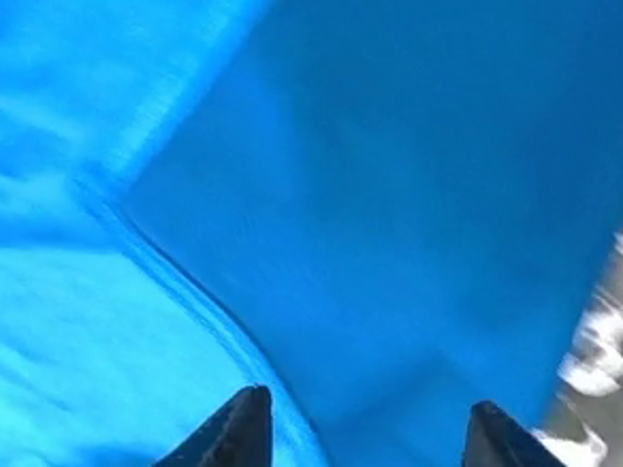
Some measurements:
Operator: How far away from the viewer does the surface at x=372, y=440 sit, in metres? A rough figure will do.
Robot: About 0.20 m
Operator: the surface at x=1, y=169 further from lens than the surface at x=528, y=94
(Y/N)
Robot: Y
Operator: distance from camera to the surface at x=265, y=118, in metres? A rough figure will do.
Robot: About 0.18 m
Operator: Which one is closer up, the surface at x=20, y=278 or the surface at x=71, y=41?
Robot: The surface at x=71, y=41
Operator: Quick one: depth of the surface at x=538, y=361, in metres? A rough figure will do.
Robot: About 0.18 m
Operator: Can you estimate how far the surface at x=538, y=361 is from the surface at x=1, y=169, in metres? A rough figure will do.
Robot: About 0.14 m
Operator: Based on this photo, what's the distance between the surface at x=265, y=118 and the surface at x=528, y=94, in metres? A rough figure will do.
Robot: About 0.06 m
